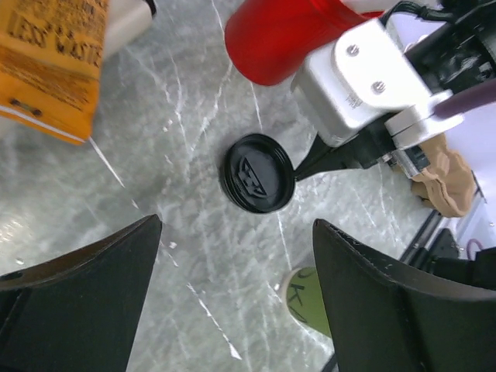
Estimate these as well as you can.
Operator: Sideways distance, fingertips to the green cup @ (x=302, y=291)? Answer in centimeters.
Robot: Right: 6.7 centimeters.
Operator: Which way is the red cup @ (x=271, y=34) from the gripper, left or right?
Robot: Right.
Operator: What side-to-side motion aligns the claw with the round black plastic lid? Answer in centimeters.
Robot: Right: 1.6 centimeters.
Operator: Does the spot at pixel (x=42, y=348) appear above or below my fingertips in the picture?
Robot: Below.
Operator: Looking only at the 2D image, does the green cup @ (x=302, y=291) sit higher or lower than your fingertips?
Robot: Lower.
